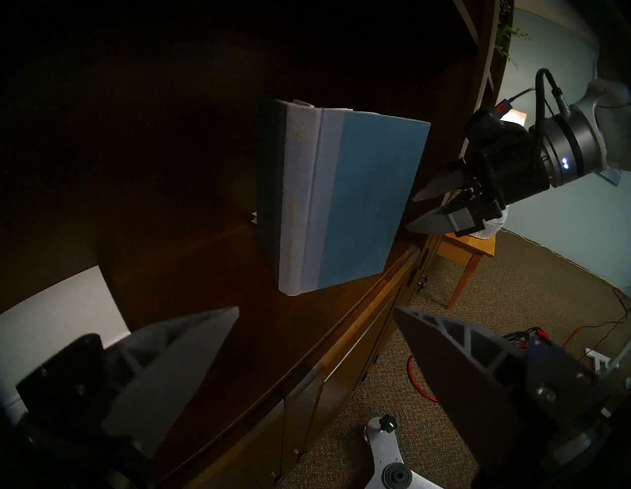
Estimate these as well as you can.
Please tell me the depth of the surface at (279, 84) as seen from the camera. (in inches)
Estimated at 15.8 inches.
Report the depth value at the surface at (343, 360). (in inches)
13.7 inches from the camera.
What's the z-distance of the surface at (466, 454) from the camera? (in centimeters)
Depth: 73.8 centimeters.
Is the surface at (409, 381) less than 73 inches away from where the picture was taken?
yes
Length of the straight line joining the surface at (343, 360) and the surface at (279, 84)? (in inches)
Just about 18.8 inches.
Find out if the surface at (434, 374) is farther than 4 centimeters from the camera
yes
